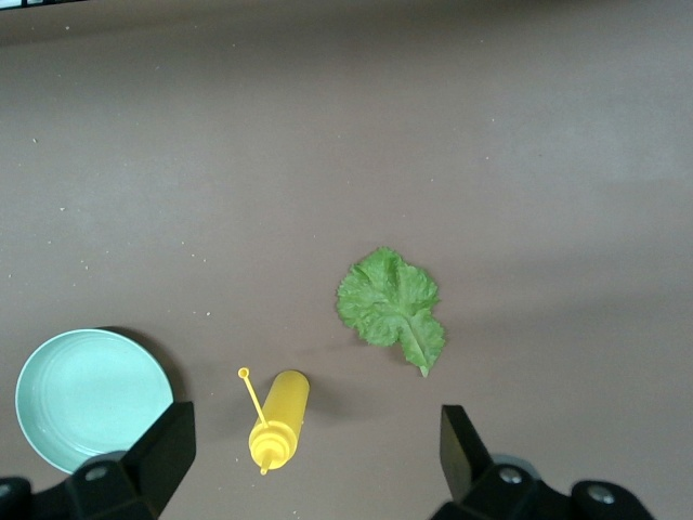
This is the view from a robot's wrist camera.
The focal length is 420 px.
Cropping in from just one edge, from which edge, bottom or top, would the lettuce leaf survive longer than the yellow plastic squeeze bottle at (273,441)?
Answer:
Bottom.
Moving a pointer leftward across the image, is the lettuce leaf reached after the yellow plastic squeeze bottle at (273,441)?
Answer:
No.
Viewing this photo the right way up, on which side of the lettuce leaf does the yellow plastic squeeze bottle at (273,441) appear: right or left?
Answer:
Left.
